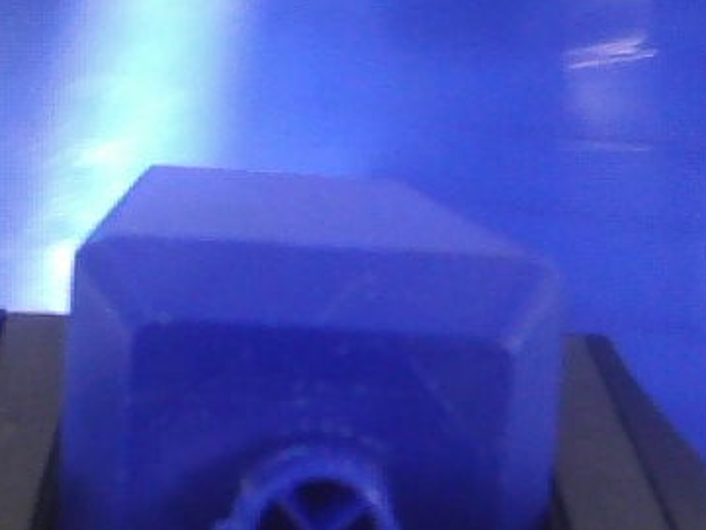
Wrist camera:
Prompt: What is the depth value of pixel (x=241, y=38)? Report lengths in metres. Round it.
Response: about 0.32 m

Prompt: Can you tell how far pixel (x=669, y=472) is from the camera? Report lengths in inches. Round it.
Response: about 4 in

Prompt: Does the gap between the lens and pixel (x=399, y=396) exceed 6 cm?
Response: yes

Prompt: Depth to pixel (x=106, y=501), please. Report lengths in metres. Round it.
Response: about 0.08 m

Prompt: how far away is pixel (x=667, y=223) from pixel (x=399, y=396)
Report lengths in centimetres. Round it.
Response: about 25 cm

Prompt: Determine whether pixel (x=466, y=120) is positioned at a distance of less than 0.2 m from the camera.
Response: no

